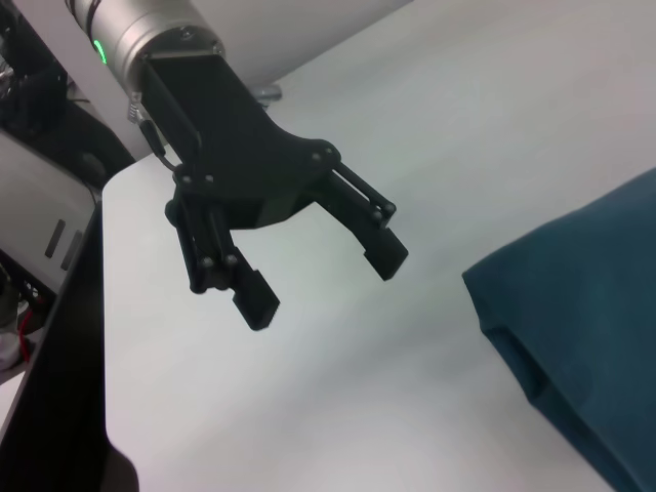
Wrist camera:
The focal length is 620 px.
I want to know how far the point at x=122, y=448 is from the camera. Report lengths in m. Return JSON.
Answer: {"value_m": 0.438}
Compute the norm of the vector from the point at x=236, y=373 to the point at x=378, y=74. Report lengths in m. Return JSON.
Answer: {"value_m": 0.364}
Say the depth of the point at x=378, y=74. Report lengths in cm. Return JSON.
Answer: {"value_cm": 65.5}
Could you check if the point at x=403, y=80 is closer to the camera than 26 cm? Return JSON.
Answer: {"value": false}
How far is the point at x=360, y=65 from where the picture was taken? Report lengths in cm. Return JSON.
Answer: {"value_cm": 68.7}
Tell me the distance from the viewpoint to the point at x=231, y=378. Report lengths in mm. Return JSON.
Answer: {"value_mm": 442}
